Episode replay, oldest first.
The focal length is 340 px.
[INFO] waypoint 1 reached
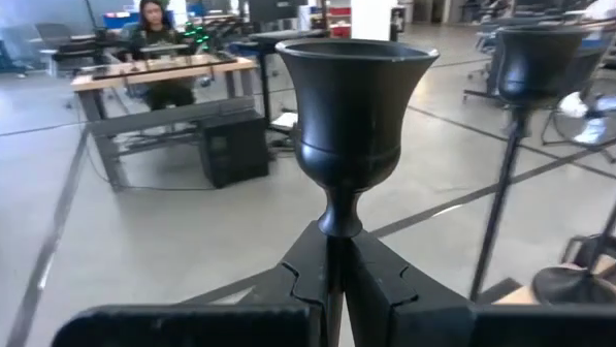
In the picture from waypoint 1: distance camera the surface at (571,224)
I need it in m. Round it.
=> 2.0
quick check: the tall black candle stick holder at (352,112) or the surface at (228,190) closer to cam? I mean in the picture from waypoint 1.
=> tall black candle stick holder at (352,112)
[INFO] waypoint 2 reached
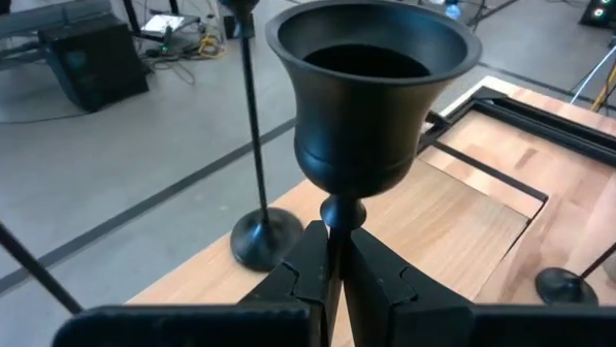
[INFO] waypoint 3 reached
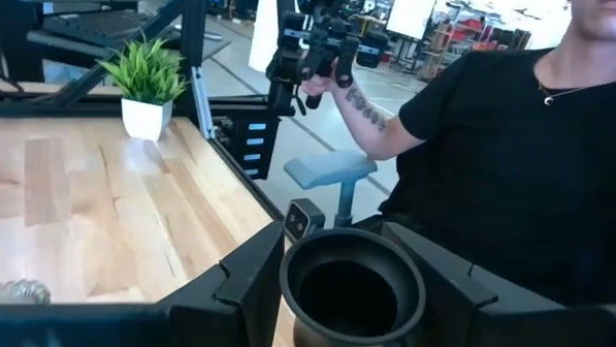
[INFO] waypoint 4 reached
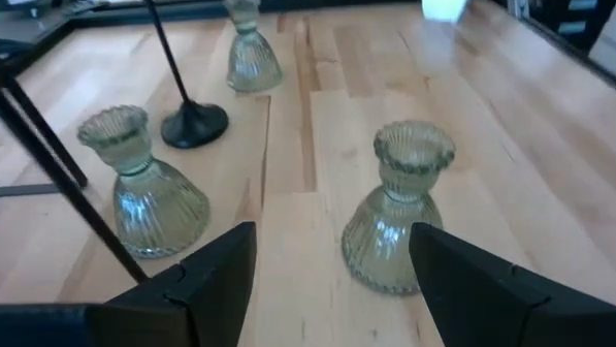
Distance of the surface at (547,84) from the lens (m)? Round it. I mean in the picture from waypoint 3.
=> 0.6
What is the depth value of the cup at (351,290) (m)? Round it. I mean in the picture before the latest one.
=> 0.1
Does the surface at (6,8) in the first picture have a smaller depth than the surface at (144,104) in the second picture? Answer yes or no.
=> no
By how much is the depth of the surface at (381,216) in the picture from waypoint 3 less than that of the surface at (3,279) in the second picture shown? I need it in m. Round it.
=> 0.5
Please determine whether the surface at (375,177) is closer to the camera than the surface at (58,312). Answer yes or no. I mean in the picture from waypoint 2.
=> yes
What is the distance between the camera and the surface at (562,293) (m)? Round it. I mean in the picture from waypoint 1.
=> 0.3
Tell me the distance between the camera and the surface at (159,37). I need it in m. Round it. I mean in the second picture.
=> 2.8
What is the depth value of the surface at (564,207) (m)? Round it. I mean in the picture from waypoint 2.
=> 0.5
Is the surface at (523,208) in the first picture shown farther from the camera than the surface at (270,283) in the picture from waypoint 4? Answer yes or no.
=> yes
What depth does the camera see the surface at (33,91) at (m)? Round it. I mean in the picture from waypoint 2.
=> 2.4
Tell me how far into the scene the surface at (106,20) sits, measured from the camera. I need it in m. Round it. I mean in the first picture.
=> 4.6
